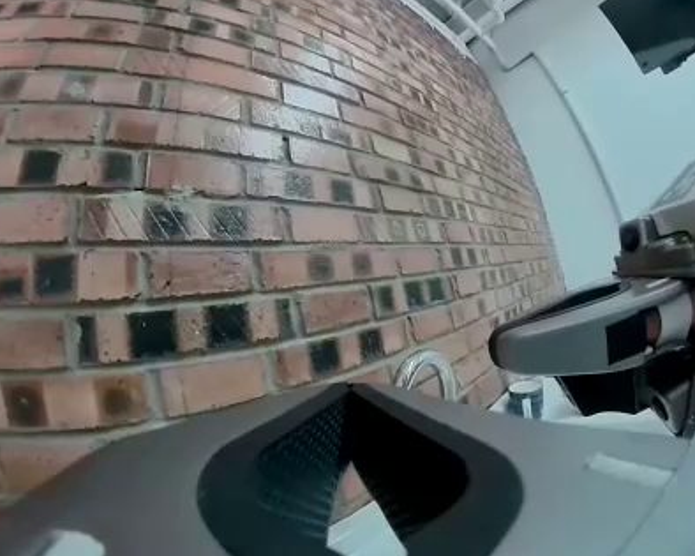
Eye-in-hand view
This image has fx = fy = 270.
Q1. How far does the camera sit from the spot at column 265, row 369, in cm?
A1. 29 centimeters.

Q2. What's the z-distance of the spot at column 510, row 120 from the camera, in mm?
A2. Around 1281 millimeters.

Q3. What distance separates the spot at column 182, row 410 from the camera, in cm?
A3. It's roughly 23 centimeters from the lens.

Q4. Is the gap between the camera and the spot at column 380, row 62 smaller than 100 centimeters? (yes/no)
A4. Yes.

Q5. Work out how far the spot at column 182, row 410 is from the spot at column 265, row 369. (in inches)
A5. It comes to 4 inches.

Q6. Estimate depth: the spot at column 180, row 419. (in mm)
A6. 229 millimeters.

